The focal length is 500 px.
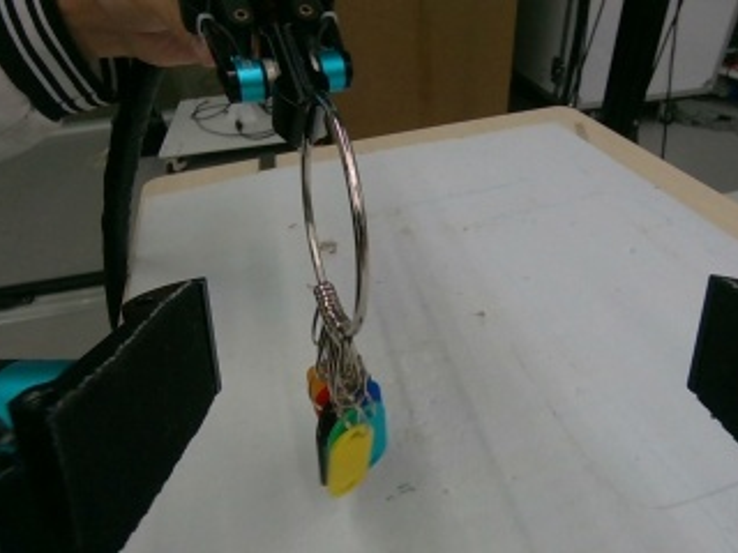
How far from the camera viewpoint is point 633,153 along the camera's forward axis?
59.7 cm

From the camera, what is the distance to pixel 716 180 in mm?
1775

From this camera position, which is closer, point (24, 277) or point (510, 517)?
point (510, 517)

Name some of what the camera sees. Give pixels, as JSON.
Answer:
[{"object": "tags", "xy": [344, 434]}, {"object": "ring", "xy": [335, 217]}]

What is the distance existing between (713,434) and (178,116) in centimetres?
243.9

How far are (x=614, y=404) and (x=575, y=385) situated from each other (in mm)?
25

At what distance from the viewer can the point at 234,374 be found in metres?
0.343

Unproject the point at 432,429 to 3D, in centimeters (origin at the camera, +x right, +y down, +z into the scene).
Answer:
(3.8, 9.0, 29.4)

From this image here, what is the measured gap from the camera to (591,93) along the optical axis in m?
1.835

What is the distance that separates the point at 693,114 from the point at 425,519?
2652 mm

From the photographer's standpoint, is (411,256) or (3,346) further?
(3,346)

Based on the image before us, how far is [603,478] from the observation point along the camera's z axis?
259 millimetres

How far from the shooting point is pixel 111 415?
6.3cm

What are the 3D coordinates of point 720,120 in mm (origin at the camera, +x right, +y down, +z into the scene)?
(1602, -710, 2172)

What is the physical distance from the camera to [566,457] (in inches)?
10.64

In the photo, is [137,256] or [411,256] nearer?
[411,256]

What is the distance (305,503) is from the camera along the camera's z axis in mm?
266

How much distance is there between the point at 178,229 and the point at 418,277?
248 millimetres
